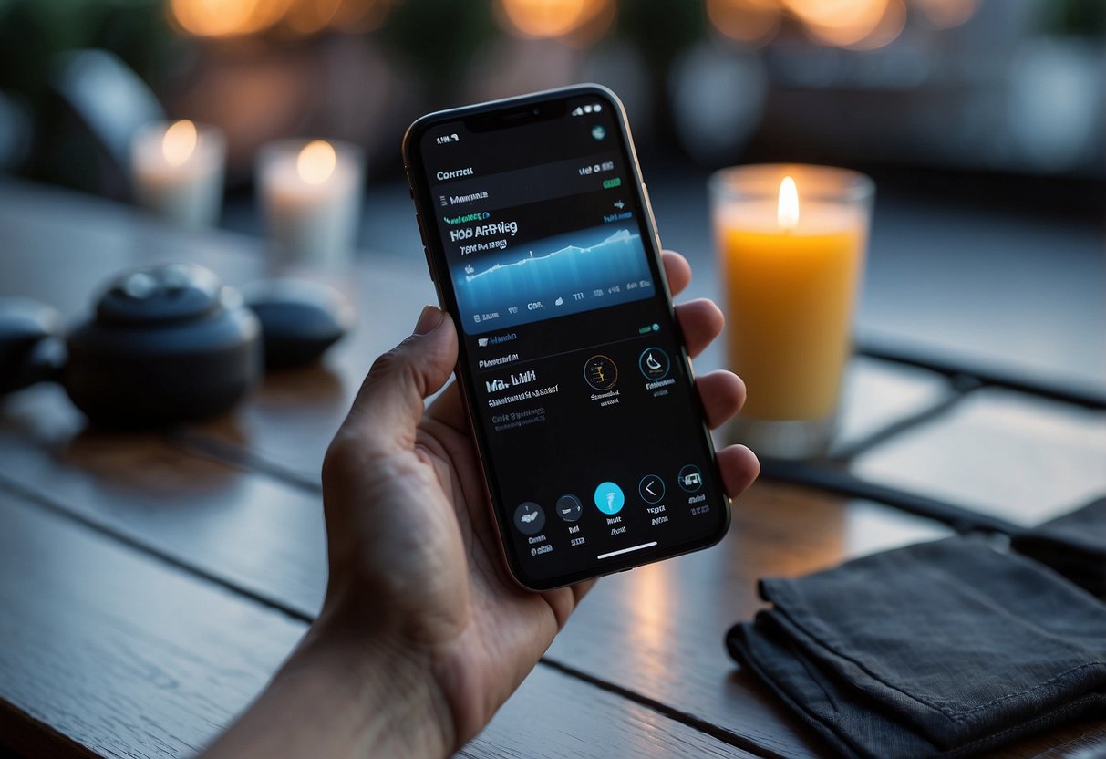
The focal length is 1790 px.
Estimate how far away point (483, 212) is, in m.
0.567
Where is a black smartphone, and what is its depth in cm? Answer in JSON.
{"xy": [566, 337], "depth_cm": 56.5}
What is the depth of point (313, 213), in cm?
100.7
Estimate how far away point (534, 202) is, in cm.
57.2
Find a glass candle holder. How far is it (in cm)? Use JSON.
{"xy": [789, 296], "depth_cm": 68.3}
